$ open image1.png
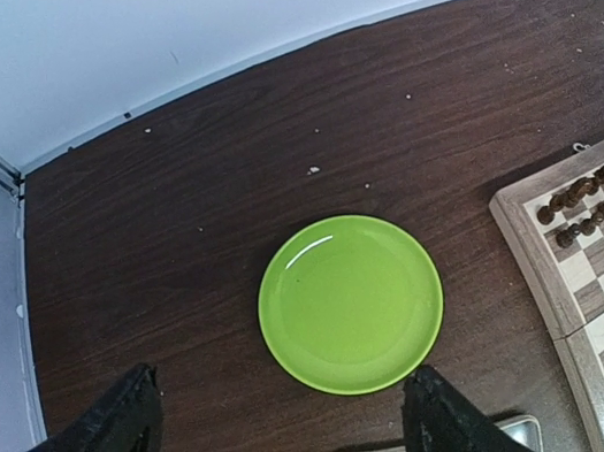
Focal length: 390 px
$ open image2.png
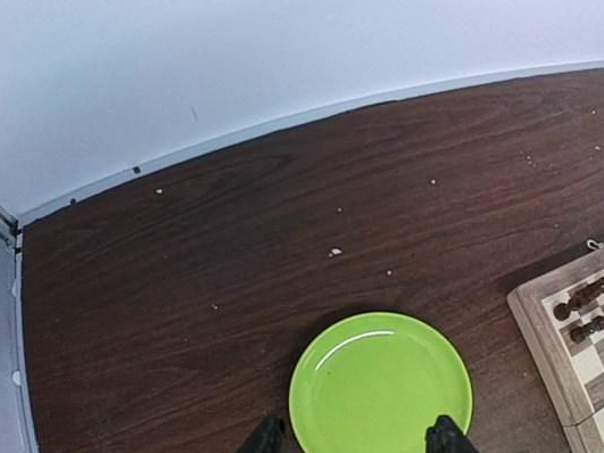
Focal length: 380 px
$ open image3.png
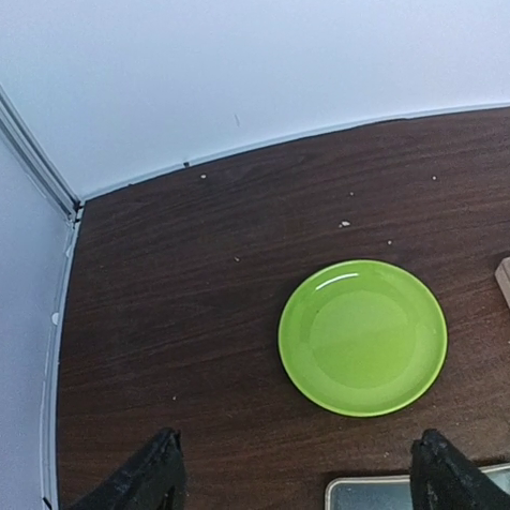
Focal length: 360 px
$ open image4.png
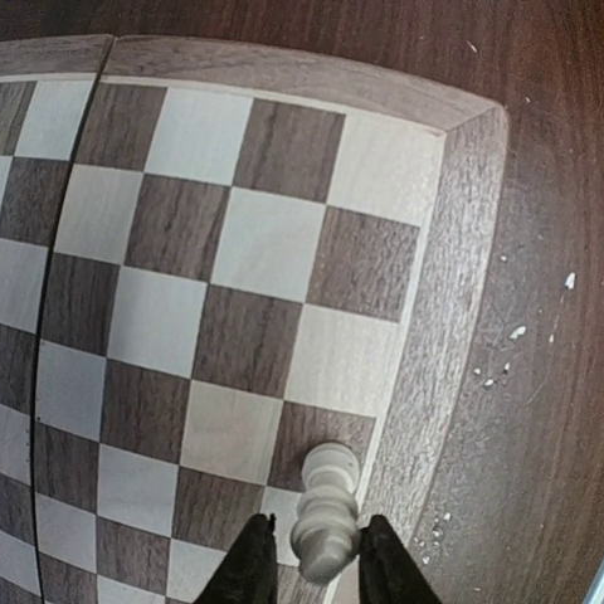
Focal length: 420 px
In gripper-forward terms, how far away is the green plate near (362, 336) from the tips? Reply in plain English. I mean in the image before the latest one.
The approach depth from the fingertips to the green plate near (362, 336) is about 202 mm.
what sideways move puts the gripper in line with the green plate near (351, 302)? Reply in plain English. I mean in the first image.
In the left-right direction, the green plate near (351, 302) is displaced from the claw by 58 mm right.
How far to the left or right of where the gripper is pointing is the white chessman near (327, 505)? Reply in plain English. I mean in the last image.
The left-right offset of the white chessman near (327, 505) with respect to the end effector is 2 mm right.
